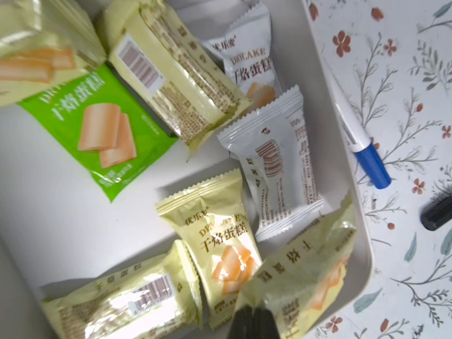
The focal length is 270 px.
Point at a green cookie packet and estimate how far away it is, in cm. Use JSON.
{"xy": [88, 110], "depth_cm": 14.3}
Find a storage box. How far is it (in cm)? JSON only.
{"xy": [53, 233], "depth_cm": 15.5}
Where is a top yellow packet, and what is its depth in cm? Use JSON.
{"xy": [204, 211], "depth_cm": 16.7}
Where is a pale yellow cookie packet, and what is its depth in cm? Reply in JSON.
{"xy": [137, 304], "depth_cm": 15.8}
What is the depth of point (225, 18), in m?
0.175
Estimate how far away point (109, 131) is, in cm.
14.7
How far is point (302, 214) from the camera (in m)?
0.193
